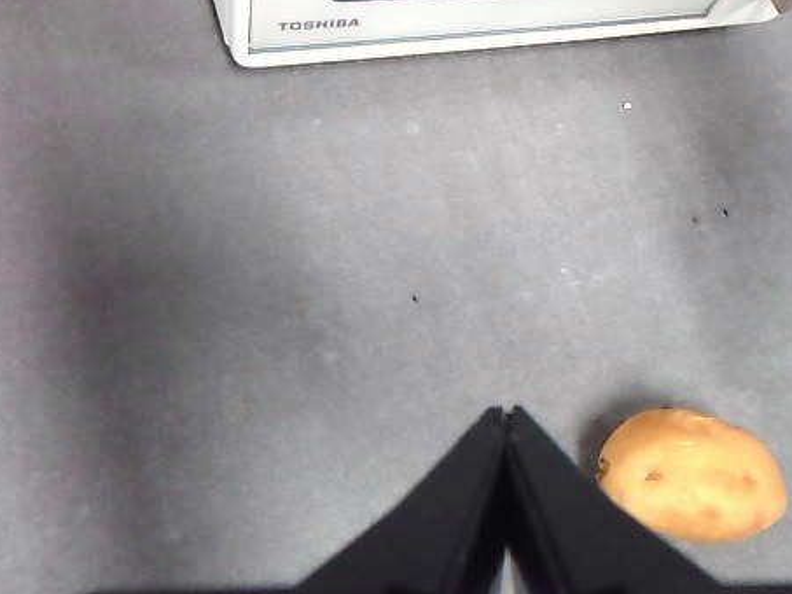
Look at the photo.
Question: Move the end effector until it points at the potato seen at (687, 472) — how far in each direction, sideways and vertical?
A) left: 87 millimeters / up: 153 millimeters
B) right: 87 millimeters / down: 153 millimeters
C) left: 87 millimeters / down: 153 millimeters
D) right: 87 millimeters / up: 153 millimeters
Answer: B

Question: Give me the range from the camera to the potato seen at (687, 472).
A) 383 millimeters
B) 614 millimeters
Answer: A

